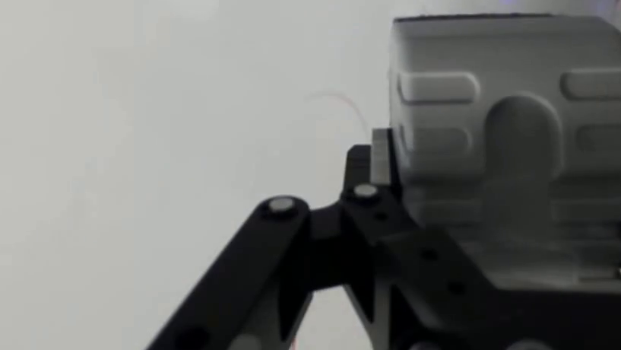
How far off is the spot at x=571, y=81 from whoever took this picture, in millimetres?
125
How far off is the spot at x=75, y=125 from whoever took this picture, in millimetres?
302
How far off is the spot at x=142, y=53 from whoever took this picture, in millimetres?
289
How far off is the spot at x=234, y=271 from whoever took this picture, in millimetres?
107
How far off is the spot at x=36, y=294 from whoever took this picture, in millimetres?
327
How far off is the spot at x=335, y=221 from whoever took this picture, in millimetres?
129
